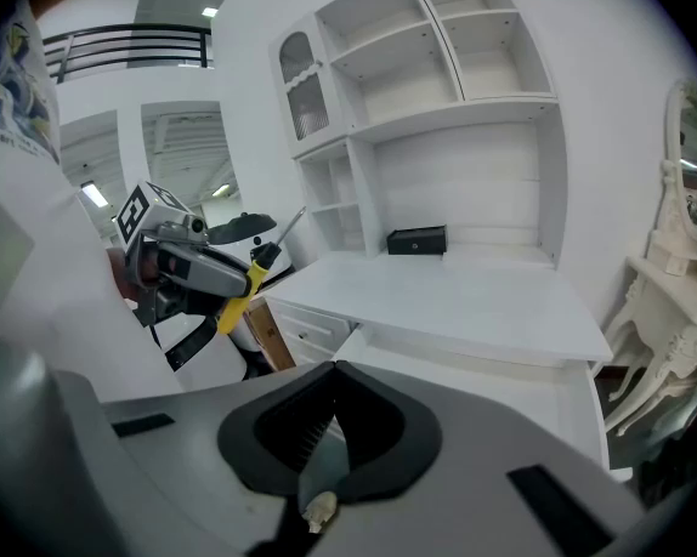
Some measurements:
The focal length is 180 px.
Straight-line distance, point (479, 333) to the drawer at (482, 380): 13.3 centimeters.
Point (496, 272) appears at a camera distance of 49.6 centimeters.
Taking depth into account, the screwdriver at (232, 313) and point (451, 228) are 86.6 centimeters apart.
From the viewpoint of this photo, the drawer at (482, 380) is 34.0 centimeters away.
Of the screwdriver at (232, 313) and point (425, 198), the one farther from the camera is point (425, 198).
